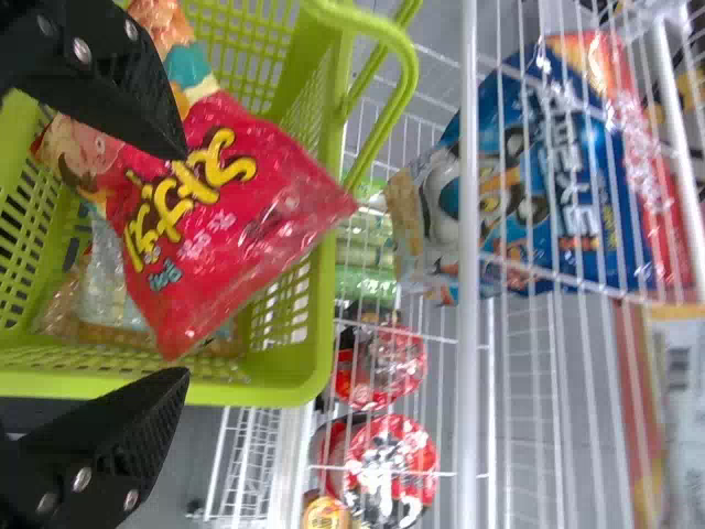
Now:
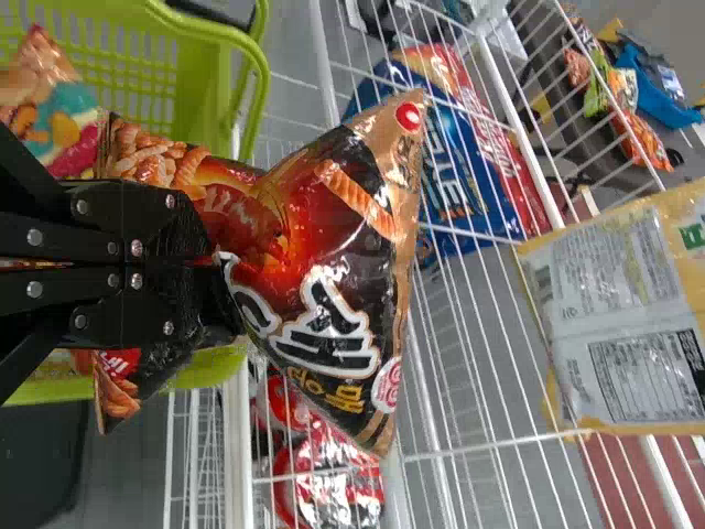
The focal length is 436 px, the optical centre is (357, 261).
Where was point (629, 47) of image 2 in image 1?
out of view
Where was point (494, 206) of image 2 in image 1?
[628, 244]
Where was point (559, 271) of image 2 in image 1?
[702, 360]
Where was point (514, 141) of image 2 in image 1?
[672, 169]
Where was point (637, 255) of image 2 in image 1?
out of view
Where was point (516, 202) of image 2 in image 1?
[656, 243]
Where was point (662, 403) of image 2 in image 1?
out of view
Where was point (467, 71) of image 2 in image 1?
[632, 69]
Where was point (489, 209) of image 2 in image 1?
[622, 249]
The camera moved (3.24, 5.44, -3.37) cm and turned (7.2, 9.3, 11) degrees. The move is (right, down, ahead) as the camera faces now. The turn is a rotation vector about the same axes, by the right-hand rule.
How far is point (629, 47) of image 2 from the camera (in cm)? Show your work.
Same point in image 1: out of view, so can't triangulate
Estimated depth ≈ 145.9 cm
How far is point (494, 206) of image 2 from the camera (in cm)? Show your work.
Same point in image 1: (628, 244)
Lens distortion: small
Corrected for the turn = (628, 244) rotated by (-7.2, -9.3, -11) degrees = (535, 257)
Shift in y = 257 - 206 = 51 px
Pixels from centre = 257 - 261 = -4 px
Depth = (focal length · move down - pixels from centre · move ahead) / shift = (436 · 5.44 - (-4) · (-3.37)) / 51 = (2371.84 - 13.48) / 51 = 2358.36 / 51 = 46.2 cm
